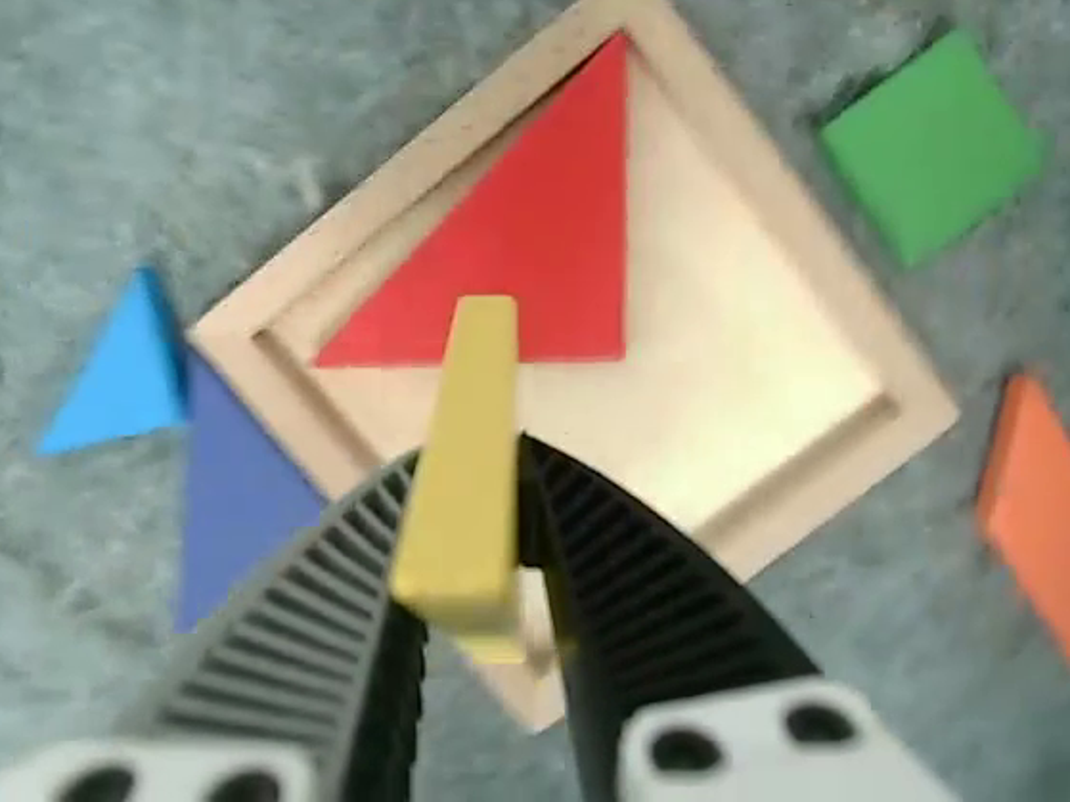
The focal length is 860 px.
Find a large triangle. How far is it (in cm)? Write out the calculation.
Position in the image: (515, 249)
Edge pixels: (464, 196), (623, 339)
Size in pixels = √((623 - 464)² + (339 - 196)²) = 214 px
Physical size ≈ 4.5 cm
Depth = focal length · physical size / size in pixels = 860 · 4.5 / 214 = 18.1 cm
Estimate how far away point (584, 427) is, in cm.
19.2
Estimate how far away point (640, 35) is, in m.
0.176
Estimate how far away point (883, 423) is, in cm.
18.8
